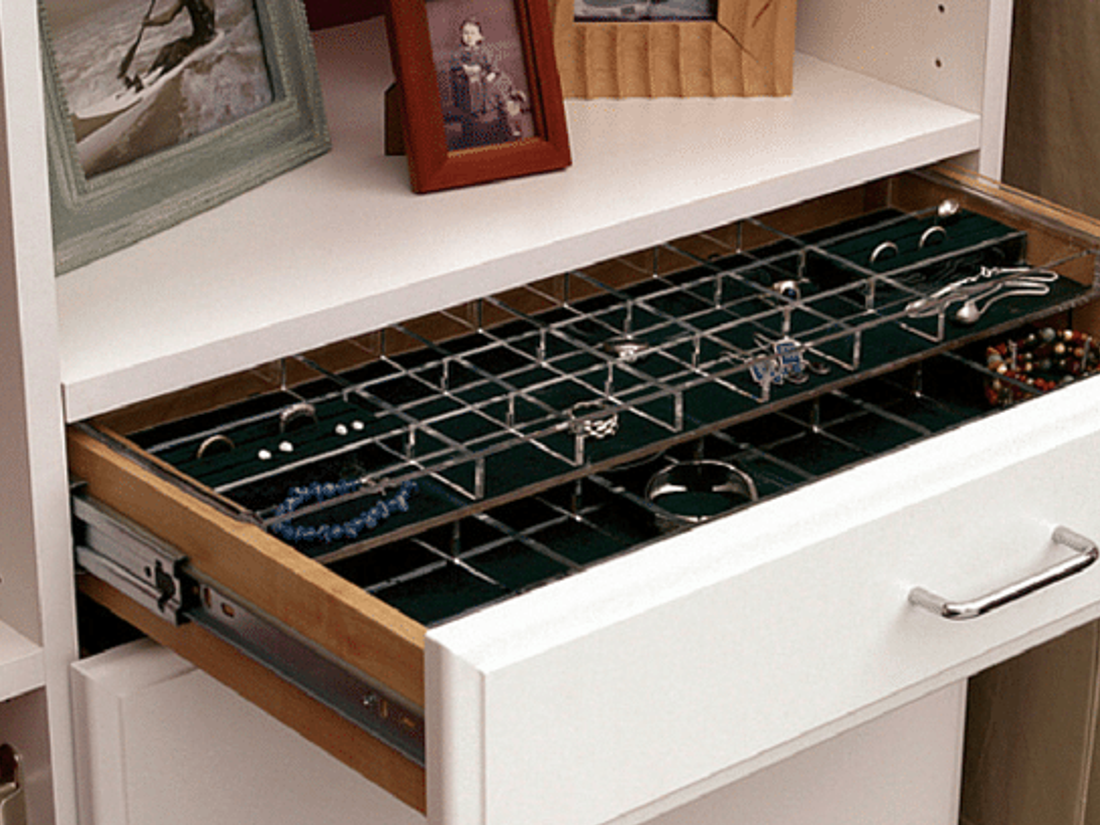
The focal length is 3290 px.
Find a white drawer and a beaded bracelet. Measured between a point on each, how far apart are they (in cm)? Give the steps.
White drawer: pixel (819, 573), depth ≈ 149.7 cm
Beaded bracelet: pixel (344, 526), depth ≈ 156.8 cm
Gap in the image plane ≈ 22.5 cm
Depth gap = 156.8 − 149.7 = 7.1 cm
Distance = √(gap in the image plane² + depth gap²) = √(22.5² + 7.1²) = 23.6 cm
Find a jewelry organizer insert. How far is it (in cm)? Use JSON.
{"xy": [623, 401], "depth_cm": 168.9}
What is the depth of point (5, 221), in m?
1.522
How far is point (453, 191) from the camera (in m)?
1.791
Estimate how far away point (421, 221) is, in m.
1.748
